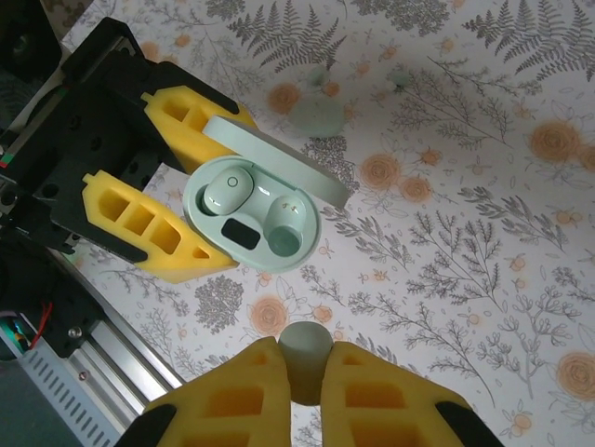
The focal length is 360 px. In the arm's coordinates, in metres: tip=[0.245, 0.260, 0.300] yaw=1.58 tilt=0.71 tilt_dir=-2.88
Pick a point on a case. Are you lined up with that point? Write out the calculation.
Case: pixel (252, 228)
Spot straight below the gripper: (361, 325)
Gap right in the picture ≈ -0.029 m
Gap up in the picture ≈ 0.045 m
Picture right, in the arm's axes = (cos(yaw), sin(yaw)) = (cos(1.58), sin(1.58)) = (-0.009, 1.000)
Picture up, in the arm's axes = (-sin(yaw), cos(yaw)) = (-1.000, -0.009)
Move = gap right × picture right + gap up × picture up = -0.029 × (-0.009, 1.000) + 0.045 × (-1.000, -0.009) = (-0.045, -0.029) m
New position = tip + move = (0.245, 0.260) + (-0.045, -0.029) = (0.200, 0.231) m
Length of the move = √((-0.045)² + (-0.029)²) = 0.054 m
Lined up (within 0.02 m)? 0.054 ≥ 0.02, so no
